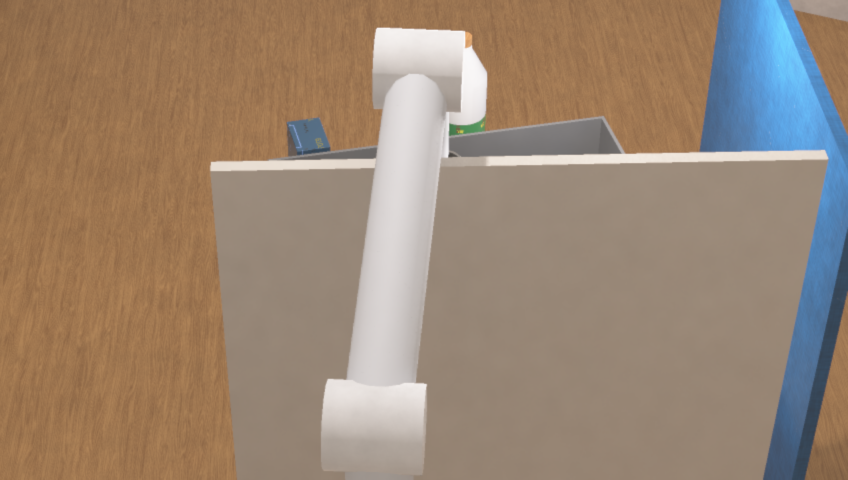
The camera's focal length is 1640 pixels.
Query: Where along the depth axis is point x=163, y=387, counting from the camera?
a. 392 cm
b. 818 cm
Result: a. 392 cm
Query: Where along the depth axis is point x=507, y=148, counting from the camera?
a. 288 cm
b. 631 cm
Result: a. 288 cm
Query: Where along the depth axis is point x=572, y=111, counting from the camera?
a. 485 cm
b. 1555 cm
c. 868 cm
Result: a. 485 cm
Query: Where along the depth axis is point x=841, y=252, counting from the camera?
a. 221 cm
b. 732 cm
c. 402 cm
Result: a. 221 cm
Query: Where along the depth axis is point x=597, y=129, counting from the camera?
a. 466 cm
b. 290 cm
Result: b. 290 cm
